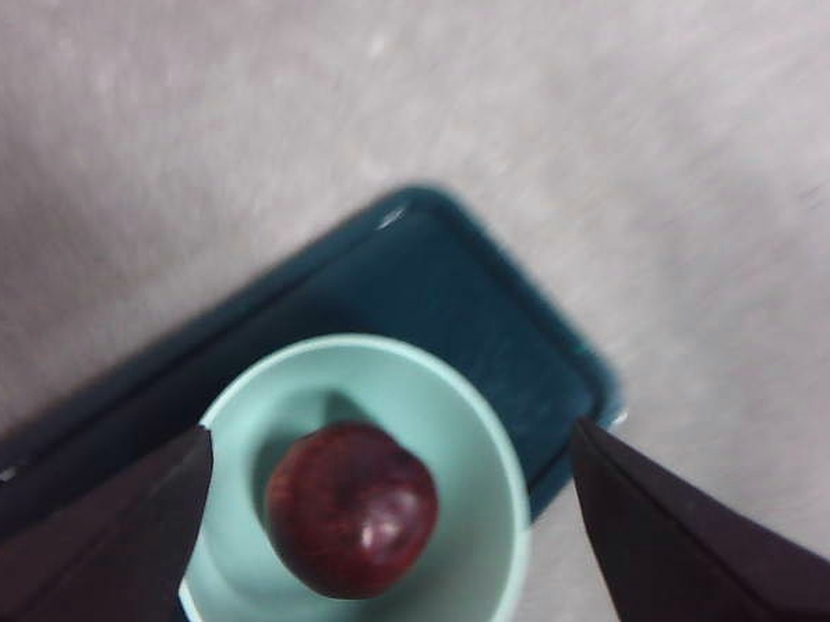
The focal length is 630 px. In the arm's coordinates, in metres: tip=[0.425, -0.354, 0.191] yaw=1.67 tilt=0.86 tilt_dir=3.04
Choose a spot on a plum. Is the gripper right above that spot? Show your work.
Plum: pixel (352, 508)
Going straight down, the gripper lands at: (327, 517)
Error right in the image ≈ 0.008 m
Error up in the image ≈ 0.002 m
Image right, in the arm's axes = (cos(yaw), sin(yaw)) = (cos(1.67), sin(1.67)) = (-0.099, 0.995)
Image up, in the arm's axes = (-sin(yaw), cos(yaw)) = (-0.995, -0.099)
Move = error right × image right + error up × image up = 0.008 × (-0.099, 0.995) + 0.002 × (-0.995, -0.099) = (-0.003, 0.008) m
Target = tip + move = (0.425, -0.354) + (-0.003, 0.008) = (0.422, -0.346) m
Length of the move = √((-0.003)² + 0.008²) = 0.009 m
Lined up (within 0.02 m)? 0.009 < 0.02, so yes
